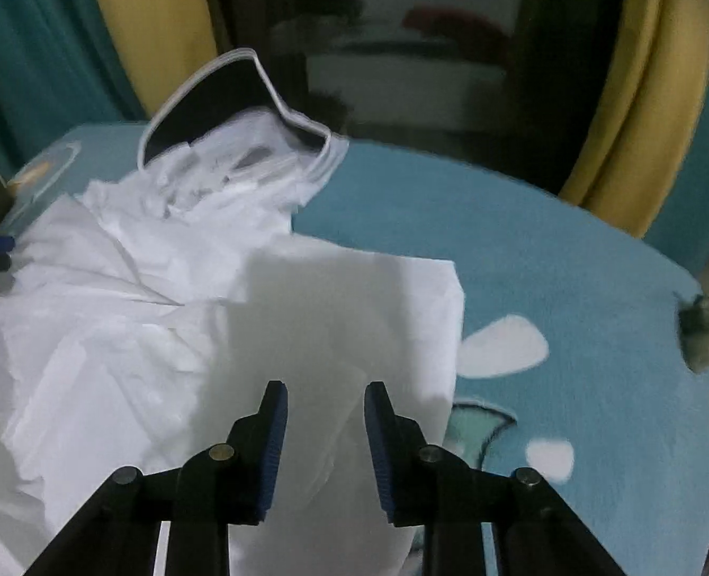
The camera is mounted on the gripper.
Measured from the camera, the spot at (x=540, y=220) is 20.6 centimetres away.
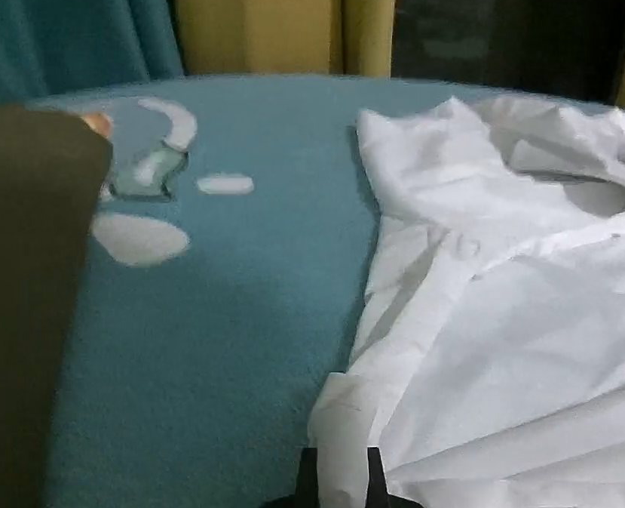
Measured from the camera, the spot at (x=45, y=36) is 47.7 centimetres away.
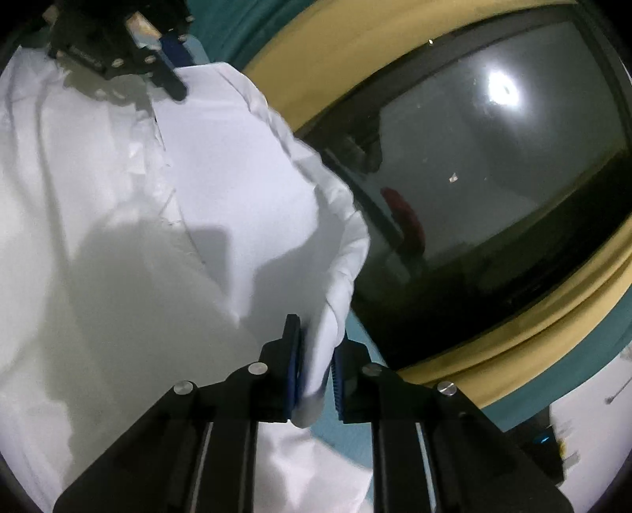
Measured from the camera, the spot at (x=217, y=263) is 13.7 centimetres away.
